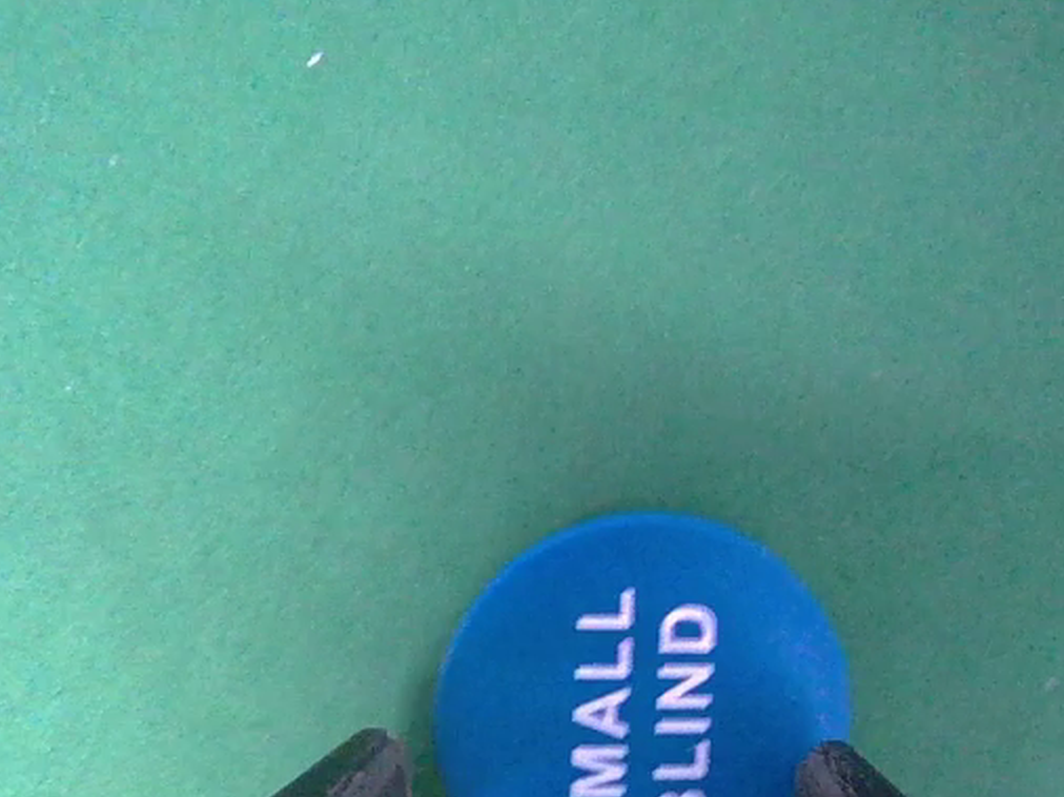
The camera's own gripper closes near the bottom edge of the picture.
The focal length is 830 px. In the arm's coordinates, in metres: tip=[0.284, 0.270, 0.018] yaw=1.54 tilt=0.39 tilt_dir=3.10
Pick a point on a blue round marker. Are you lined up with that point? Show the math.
Blue round marker: at (642, 682)
Spot straight below the gripper: (607, 776)
Offset right in the image ≈ 0.005 m
Offset up in the image ≈ 0.011 m
Image right, in the arm's axes = (cos(yaw), sin(yaw)) = (cos(1.54), sin(1.54)) = (0.031, 1.000)
Image up, in the arm's axes = (-sin(yaw), cos(yaw)) = (-1.000, 0.031)
Move = offset right × image right + offset up × image up = 0.005 × (0.031, 1.000) + 0.011 × (-1.000, 0.031) = (-0.011, 0.005) m
New position = tip + move = (0.284, 0.270) + (-0.011, 0.005) = (0.273, 0.275) m
Distance to move = √((-0.011)² + 0.005²) = 0.012 m
Lined up (within 0.02 m)? 0.012 < 0.02, so yes
